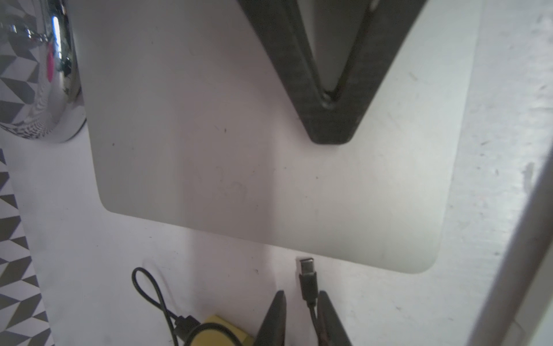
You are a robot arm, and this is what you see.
Find the gripper-frame vertical offset from the pointing axis to the grey laptop at (239, 149).
[1] down by 2.2 inches [2] up by 2.2 inches
[2] up by 2.2 inches
How far should the hand move laterally to line up with the charger plug at (308, 277) (inches)?
Right by 0.4 inches
Would the gripper still be short of the grey laptop at (239, 149) after advancing 0.6 inches in the direction it points?
[1] Yes [2] No
[1] Yes
Left or right of the claw is the grey laptop at (239, 149)?
[1] right [2] left
[2] left
Say the depth of the charger plug at (308, 277).
[1] 8.7 inches [2] 1.9 inches [3] 4.1 inches
[3] 4.1 inches
